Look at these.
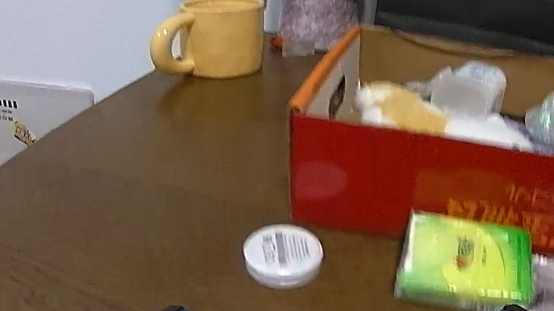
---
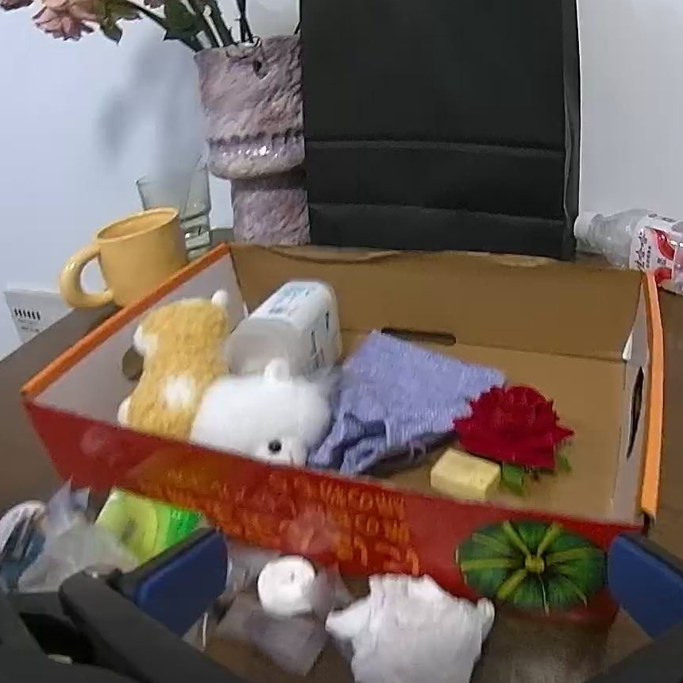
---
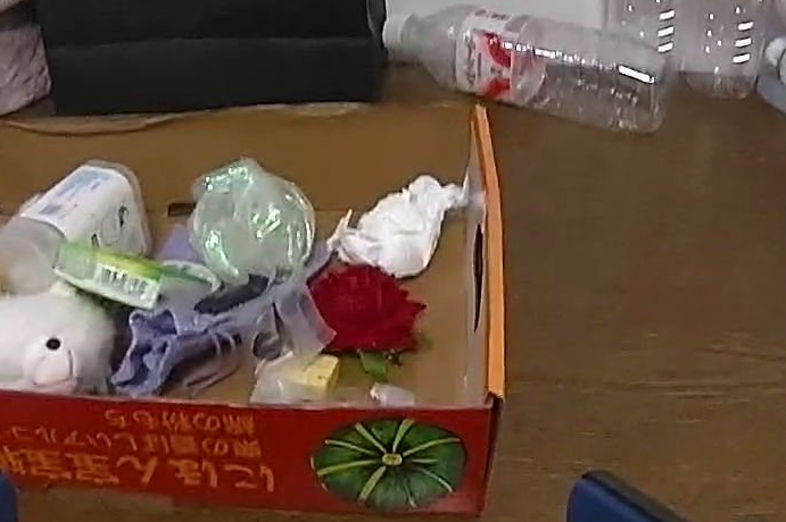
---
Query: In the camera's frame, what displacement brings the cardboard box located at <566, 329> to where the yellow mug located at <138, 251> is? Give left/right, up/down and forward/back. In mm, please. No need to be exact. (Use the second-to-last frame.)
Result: left: 376 mm, then up: 95 mm, then forward: 117 mm
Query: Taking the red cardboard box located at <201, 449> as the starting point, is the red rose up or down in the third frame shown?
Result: up
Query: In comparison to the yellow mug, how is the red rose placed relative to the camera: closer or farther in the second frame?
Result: closer
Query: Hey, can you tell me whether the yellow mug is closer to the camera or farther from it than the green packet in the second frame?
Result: farther
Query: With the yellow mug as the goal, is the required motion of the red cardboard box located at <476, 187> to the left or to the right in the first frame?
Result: left
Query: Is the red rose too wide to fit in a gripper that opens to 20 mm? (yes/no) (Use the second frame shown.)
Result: yes
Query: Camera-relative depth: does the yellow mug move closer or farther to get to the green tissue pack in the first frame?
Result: closer
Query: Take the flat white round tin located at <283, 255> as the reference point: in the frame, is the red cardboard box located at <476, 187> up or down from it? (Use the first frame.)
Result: up
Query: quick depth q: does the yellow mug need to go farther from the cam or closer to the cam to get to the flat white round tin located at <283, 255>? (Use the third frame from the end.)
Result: closer
